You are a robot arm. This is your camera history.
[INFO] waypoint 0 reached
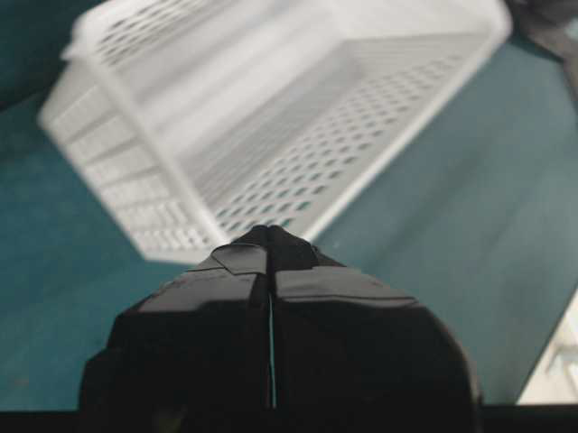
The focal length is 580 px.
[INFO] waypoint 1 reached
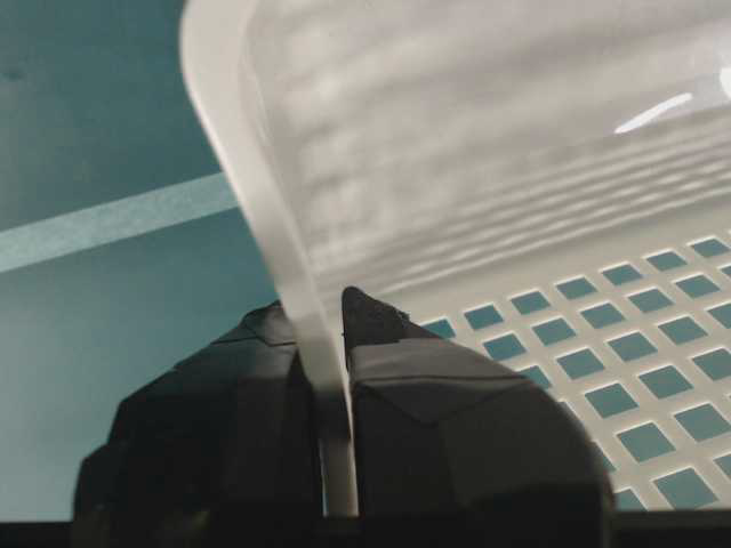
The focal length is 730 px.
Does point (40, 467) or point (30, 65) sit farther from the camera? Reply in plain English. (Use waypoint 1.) Point (40, 467), I'd say.
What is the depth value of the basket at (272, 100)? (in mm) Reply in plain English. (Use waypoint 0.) Depth: 442 millimeters.
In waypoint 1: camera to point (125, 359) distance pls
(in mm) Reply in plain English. 242 millimeters, roughly.
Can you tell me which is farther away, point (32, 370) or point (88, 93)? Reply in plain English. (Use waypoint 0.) Point (32, 370), I'd say.
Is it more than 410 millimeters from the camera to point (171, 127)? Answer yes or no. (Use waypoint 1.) No.
